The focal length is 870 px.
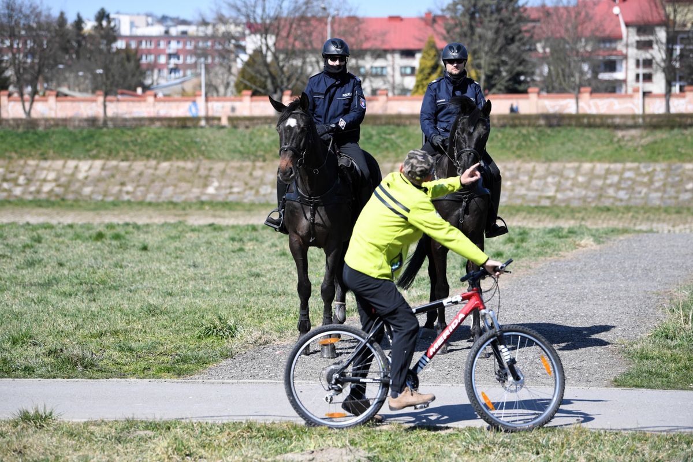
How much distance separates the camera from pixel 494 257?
16.2 meters

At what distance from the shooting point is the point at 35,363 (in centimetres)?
859

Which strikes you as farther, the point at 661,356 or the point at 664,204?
the point at 664,204

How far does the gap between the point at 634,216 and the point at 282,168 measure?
20819mm

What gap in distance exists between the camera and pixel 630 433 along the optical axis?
6180 mm

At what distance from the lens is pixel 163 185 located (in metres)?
33.2

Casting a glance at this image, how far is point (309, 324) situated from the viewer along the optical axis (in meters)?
9.45

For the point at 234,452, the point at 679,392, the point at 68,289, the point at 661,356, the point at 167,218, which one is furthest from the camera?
the point at 167,218

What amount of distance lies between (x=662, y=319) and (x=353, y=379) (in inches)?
220

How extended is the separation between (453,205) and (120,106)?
48.2 metres

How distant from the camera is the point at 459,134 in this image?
29.9 ft

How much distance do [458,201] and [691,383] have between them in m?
3.10

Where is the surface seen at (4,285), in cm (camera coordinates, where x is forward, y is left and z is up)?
(1309, 515, -82)

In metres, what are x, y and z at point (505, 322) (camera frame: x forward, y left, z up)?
(10.82, -1.98, -1.14)

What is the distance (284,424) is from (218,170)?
2840 centimetres

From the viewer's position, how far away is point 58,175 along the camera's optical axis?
34.6 m

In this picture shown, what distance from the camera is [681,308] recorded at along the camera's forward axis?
10.4 m

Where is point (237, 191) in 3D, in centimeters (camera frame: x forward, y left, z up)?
(3244, 406, 147)

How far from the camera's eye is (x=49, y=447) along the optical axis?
6000 mm

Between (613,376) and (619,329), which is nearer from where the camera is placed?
(613,376)

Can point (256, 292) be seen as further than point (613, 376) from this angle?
Yes

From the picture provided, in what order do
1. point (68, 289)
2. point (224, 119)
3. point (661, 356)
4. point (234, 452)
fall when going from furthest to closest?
point (224, 119), point (68, 289), point (661, 356), point (234, 452)

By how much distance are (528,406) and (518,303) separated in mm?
5448
